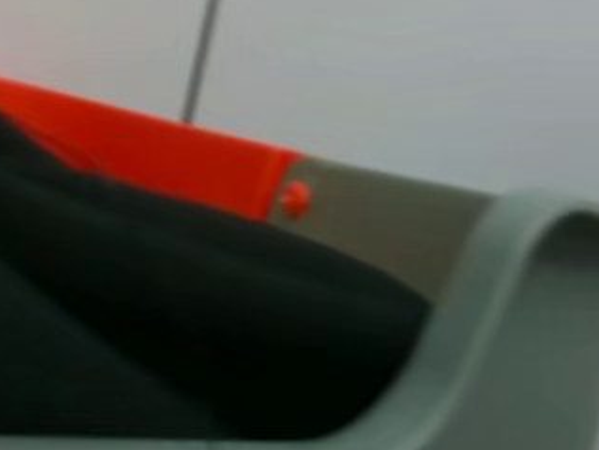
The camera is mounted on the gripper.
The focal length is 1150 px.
Question: The spot at <456, 161> — depth?
[A] 42.2 cm
[B] 17.8 cm
[C] 65.1 cm
[D] 27.4 cm
Answer: [A]

Question: how far is the spot at <477, 120> from the spot at <375, 74> in real life
[A] 14.1 cm
[B] 7.6 cm
[C] 4.0 cm
[D] 26.4 cm
Answer: [C]

Question: Does the spot at <174, 74> sit beyond the 20 cm mark from the camera?
[A] No
[B] Yes
Answer: [B]

Question: Taking depth into account, what's the distance between the spot at <456, 161> and the spot at <174, 74>?
[A] 2.7 cm
[B] 5.4 cm
[C] 21.2 cm
[D] 10.7 cm
Answer: [D]

Question: What's the distance from my viewpoint to the spot at <108, 61>?
[A] 144.1 cm
[B] 40.2 cm
[C] 76.1 cm
Answer: [B]

Question: What's the depth to the spot at <324, 116>?
[A] 24.1 cm
[B] 41.9 cm
[C] 126.7 cm
[D] 72.9 cm
Answer: [B]

Question: What distance is there between the spot at <142, 31> and the spot at <324, 116>?
[A] 4.0 cm
[B] 13.0 cm
[C] 7.2 cm
Answer: [C]

